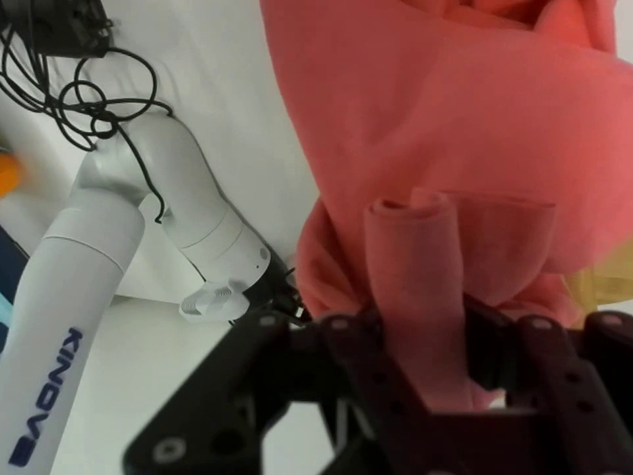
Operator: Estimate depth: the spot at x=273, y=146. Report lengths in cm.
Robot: 46.9 cm
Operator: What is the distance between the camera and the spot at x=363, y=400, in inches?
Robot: 3.6 in
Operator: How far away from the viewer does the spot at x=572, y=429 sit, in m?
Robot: 0.080 m
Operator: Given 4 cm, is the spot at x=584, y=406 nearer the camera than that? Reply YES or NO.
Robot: NO
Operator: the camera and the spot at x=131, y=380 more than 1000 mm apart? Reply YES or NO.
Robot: NO
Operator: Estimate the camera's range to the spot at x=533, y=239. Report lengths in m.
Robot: 0.154 m
